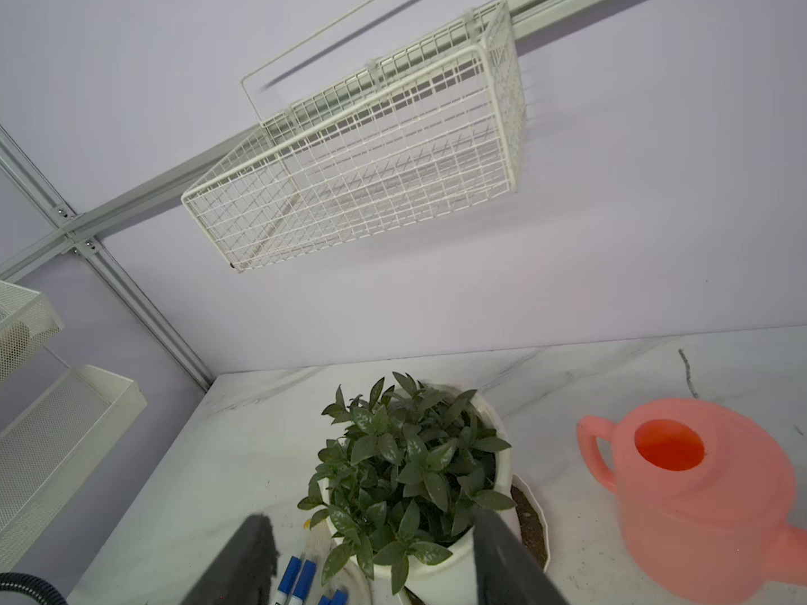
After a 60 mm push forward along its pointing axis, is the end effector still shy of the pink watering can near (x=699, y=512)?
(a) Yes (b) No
a
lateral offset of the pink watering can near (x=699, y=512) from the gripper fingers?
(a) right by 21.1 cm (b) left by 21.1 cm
a
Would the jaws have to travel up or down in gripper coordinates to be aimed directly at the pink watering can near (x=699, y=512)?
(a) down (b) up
a
